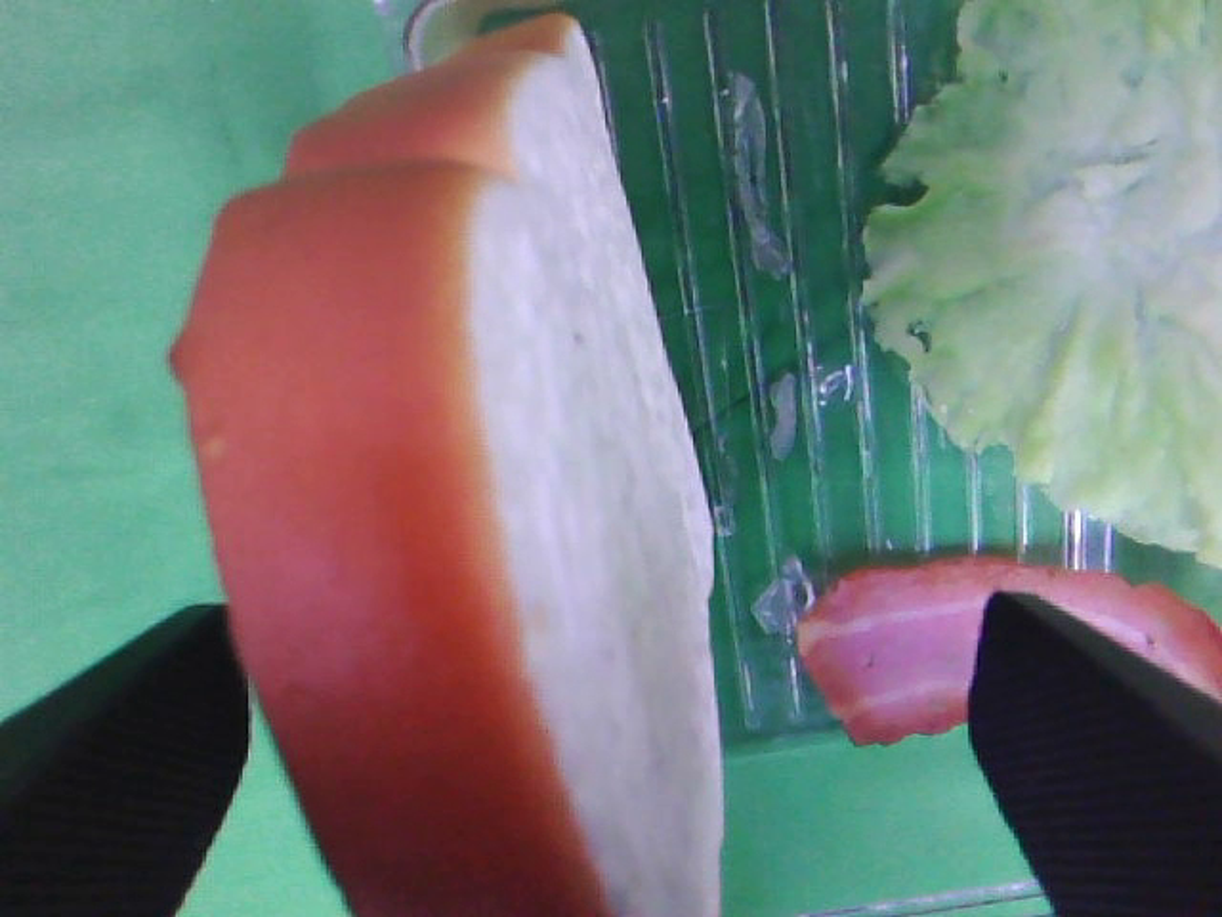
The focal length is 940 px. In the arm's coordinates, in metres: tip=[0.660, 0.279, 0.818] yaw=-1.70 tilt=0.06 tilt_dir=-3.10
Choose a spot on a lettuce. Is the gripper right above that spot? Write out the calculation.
Lettuce: pixel (1045, 285)
Where the gripper would land: (597, 398)
Error right in the picture ≈ 0.089 m
Error up in the picture ≈ 0.026 m
Picture right, in the arm's axes = (cos(yaw), sin(yaw)) = (cos(-1.70), sin(-1.70)) = (-0.129, -0.992)
Picture up, in the arm's axes = (-sin(yaw), cos(yaw)) = (0.992, -0.129)
Move = error right × picture right + error up × picture up = 0.089 × (-0.129, -0.992) + 0.026 × (0.992, -0.129) = (0.014, -0.092) m
Target = tip + move = (0.660, 0.279) + (0.014, -0.092) = (0.674, 0.187) m
Distance to move = √(0.014² + (-0.092)²) = 0.093 m
Lined up (within 0.02 m)? 0.093 ≥ 0.02, so no
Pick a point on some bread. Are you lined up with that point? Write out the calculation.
Bread: pixel (451, 476)
Where the gripper would land: (597, 398)
Error right in the picture ≈ -0.012 m
Error up in the picture ≈ 0.049 m, after correcting for the viewing angle (in raw pixels, the point is below the landing spot)
Picture right, in the arm's axes = (cos(yaw), sin(yaw)) = (cos(-1.70), sin(-1.70)) = (-0.129, -0.992)
Picture up, in the arm's axes = (-sin(yaw), cos(yaw)) = (0.992, -0.129)
Move = error right × picture right + error up × picture up = -0.012 × (-0.129, -0.992) + 0.049 × (0.992, -0.129) = (0.050, 0.006) m
Target = tip + move = (0.660, 0.279) + (0.050, 0.006) = (0.710, 0.285) m
Distance to move = √(0.050² + 0.006²) = 0.050 m
Lined up (within 0.02 m)? 0.050 ≥ 0.02, so no
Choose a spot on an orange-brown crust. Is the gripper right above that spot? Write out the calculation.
Orange-brown crust: pixel (325, 367)
Where the gripper would land: (597, 398)
Error right in the picture ≈ -0.020 m
Error up in the picture ≈ 0.055 m
Picture right, in the arm's axes = (cos(yaw), sin(yaw)) = (cos(-1.70), sin(-1.70)) = (-0.129, -0.992)
Picture up, in the arm's axes = (-sin(yaw), cos(yaw)) = (0.992, -0.129)
Move = error right × picture right + error up × picture up = -0.020 × (-0.129, -0.992) + 0.055 × (0.992, -0.129) = (0.057, 0.013) m
Target = tip + move = (0.660, 0.279) + (0.057, 0.013) = (0.717, 0.292) m
Distance to move = √(0.057² + 0.013²) = 0.058 m
Lined up (within 0.02 m)? 0.058 ≥ 0.02, so no
